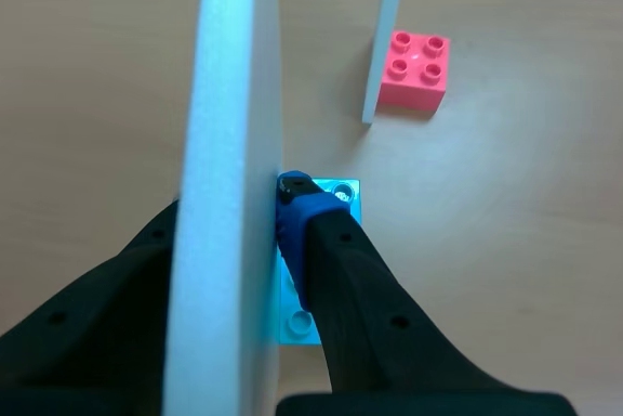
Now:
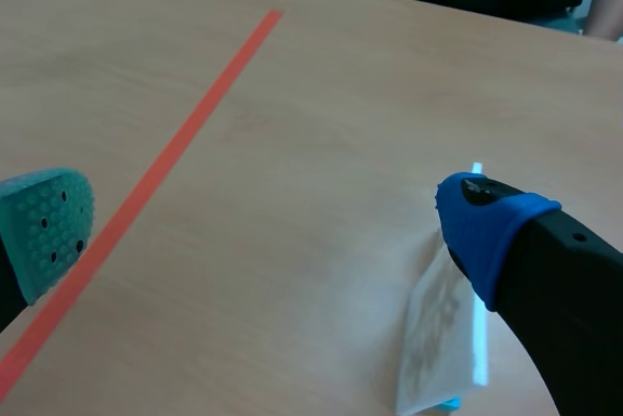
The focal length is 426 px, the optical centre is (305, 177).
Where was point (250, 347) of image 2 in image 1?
hidden
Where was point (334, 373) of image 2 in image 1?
hidden
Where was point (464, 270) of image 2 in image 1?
on the gripper
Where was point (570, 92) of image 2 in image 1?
out of view
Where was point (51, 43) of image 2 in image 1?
out of view
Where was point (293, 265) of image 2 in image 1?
[151, 145]
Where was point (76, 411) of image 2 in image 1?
out of view
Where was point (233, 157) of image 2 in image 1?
[37, 3]
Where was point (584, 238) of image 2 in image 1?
on the gripper
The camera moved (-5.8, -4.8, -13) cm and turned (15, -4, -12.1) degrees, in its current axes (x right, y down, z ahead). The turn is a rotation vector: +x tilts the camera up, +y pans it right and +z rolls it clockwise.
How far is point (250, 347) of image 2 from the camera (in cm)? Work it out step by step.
Same point in image 1: hidden, so can't triangulate
Depth ≈ 32.0 cm
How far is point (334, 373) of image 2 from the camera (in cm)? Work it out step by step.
Same point in image 1: hidden, so can't triangulate
Depth ≈ 31.0 cm
